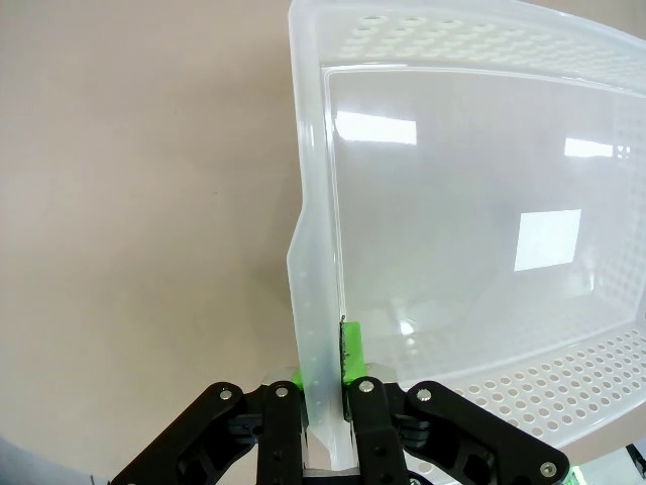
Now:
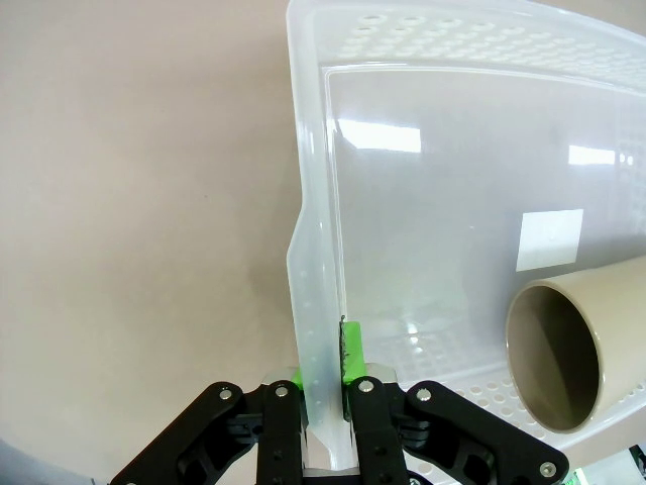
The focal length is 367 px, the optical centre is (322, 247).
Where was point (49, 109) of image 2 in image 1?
[59, 108]
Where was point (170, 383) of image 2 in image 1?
[172, 378]
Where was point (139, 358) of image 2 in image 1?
[143, 353]
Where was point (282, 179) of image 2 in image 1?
[284, 177]
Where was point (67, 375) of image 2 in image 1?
[69, 371]
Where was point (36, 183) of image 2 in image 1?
[44, 180]
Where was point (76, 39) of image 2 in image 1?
[85, 41]
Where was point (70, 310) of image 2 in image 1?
[74, 306]
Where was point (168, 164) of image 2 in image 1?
[174, 162]
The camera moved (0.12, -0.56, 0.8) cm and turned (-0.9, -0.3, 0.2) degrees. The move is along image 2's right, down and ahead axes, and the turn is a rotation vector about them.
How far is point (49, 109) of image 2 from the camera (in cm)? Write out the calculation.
Match in image 1: (59, 108)
Lens distortion: too large to triangulate
Depth ~ 16.6 cm
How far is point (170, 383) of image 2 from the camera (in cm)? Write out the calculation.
Match in image 1: (172, 378)
Lens distortion: too large to triangulate
Depth ~ 23.4 cm
